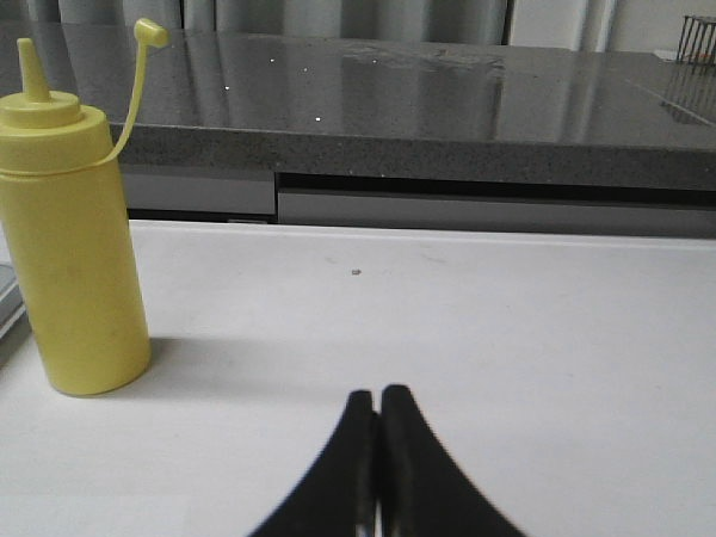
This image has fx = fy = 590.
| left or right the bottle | Left. |
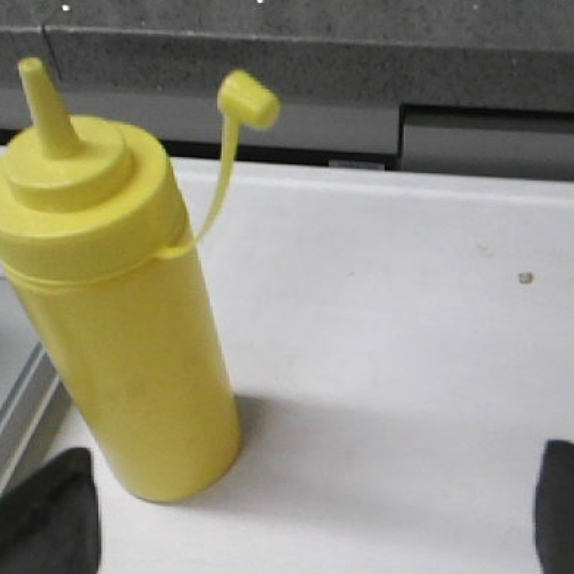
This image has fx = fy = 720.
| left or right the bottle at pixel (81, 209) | Left. |
